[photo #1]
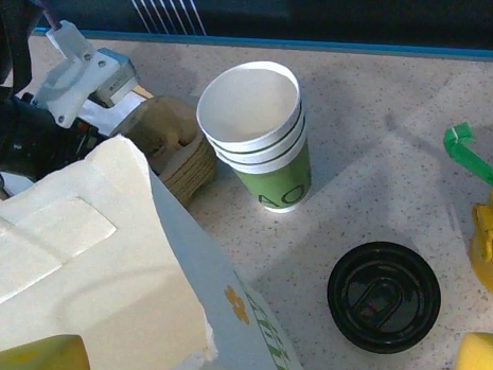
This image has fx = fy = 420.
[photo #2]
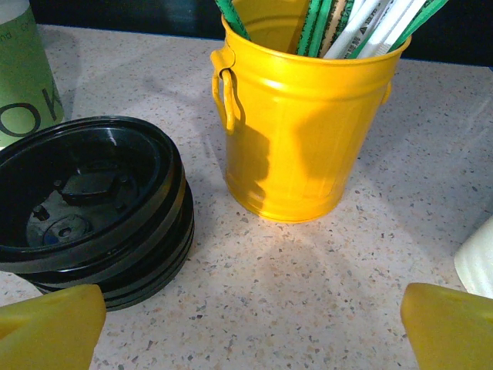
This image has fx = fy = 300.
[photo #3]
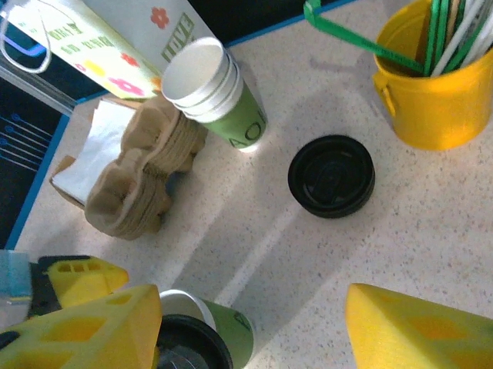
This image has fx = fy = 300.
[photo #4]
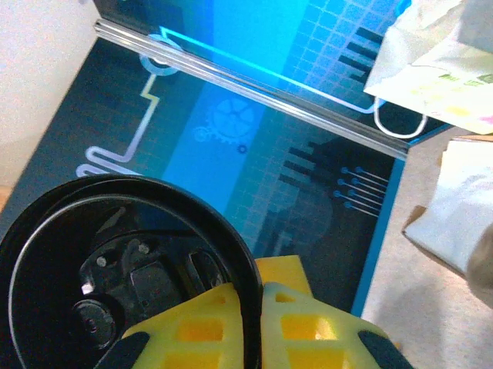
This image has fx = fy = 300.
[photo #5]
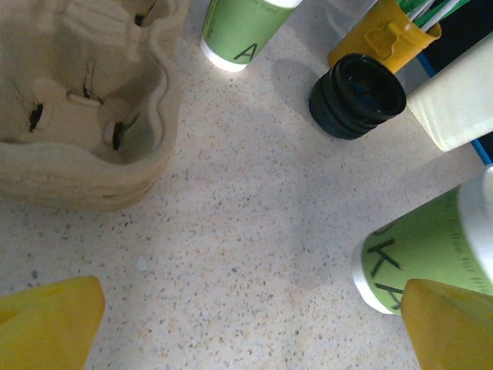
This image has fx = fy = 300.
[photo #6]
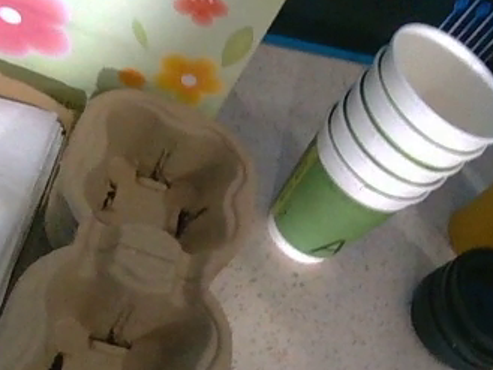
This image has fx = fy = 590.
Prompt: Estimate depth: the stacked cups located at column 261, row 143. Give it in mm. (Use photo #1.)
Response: 327

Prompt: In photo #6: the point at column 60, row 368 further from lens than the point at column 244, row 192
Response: No

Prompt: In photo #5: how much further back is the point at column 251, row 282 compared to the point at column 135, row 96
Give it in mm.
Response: 45

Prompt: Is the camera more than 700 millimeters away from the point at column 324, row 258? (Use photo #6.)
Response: No

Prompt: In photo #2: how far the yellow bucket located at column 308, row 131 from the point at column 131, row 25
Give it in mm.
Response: 390

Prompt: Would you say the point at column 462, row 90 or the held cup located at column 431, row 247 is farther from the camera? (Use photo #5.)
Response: point at column 462, row 90

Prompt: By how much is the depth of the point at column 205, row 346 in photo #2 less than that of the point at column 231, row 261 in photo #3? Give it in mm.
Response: 231

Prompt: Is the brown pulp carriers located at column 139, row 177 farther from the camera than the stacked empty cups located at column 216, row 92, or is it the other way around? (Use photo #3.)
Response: brown pulp carriers

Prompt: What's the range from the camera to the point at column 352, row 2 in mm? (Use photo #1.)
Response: 517

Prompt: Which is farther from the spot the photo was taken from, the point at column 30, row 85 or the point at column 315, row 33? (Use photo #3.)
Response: point at column 30, row 85

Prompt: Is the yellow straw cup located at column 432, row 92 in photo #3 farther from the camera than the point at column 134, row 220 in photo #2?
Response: Yes

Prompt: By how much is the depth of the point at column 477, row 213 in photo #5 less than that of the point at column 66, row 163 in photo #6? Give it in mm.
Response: 150

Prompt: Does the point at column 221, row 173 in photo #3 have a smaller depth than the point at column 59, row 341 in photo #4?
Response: No

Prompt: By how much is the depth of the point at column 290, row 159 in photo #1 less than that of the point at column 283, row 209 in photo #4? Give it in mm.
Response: 475

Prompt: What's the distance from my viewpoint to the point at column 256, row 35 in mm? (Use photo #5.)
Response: 291

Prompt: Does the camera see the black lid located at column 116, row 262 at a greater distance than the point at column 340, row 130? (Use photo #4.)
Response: No

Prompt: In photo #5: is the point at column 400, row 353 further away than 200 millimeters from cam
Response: Yes

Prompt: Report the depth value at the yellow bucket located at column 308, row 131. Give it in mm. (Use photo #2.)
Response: 149

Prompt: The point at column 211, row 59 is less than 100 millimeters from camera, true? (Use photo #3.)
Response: No

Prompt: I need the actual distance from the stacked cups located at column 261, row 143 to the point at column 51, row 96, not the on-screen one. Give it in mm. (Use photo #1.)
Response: 174

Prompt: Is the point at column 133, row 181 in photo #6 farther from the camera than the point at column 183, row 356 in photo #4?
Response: Yes

